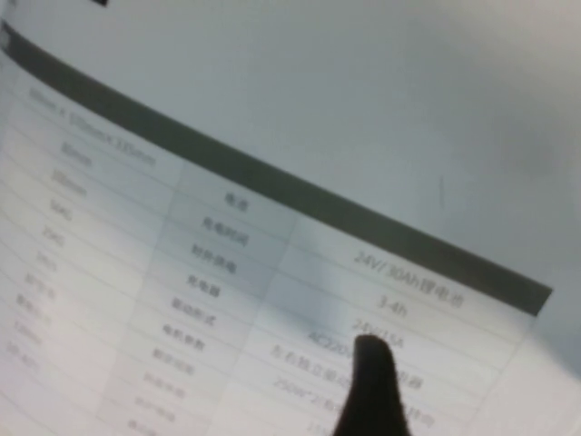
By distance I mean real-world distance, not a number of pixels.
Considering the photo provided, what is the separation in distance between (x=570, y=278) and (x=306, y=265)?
0.212 ft

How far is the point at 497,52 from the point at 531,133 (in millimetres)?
21

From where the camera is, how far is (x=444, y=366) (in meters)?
0.14

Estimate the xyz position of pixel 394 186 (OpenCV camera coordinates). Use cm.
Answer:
(2.7, -1.1, 14.0)

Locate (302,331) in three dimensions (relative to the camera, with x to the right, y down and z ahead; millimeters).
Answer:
(4, 28, 152)

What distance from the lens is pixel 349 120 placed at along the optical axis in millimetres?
141

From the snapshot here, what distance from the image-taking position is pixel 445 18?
0.13m

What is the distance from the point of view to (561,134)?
0.13m

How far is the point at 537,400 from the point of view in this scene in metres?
0.14

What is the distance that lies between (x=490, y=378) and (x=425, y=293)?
0.03 m

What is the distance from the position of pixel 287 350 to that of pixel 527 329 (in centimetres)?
6.3

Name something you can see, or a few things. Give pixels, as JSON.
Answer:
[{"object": "table rows", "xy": [226, 228]}]

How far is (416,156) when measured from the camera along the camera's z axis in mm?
138

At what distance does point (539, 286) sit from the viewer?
0.13m

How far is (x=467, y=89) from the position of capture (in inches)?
5.19
